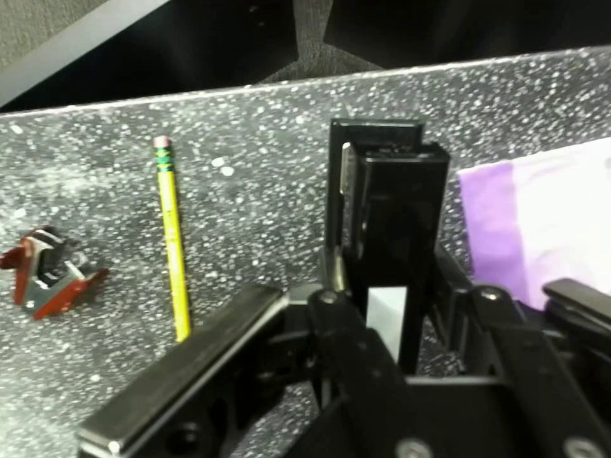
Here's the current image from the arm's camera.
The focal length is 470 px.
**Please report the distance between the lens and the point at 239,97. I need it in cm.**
26.1 centimeters.

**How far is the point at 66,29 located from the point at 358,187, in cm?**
25.6 centimeters.

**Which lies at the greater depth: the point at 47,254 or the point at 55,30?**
The point at 55,30.

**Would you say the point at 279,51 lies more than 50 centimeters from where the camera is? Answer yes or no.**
Yes.

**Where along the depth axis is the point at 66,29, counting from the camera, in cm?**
29.7 centimeters.

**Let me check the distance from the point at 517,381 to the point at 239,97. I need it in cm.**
21.6 centimeters.

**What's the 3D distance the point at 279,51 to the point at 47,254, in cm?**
56.8 centimeters.

